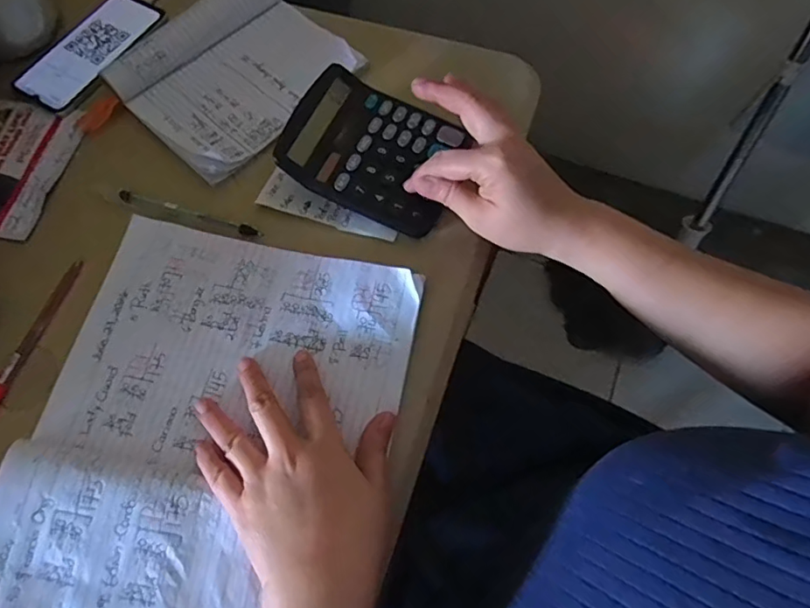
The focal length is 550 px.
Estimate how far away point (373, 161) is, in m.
0.446
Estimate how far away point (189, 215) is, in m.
0.465
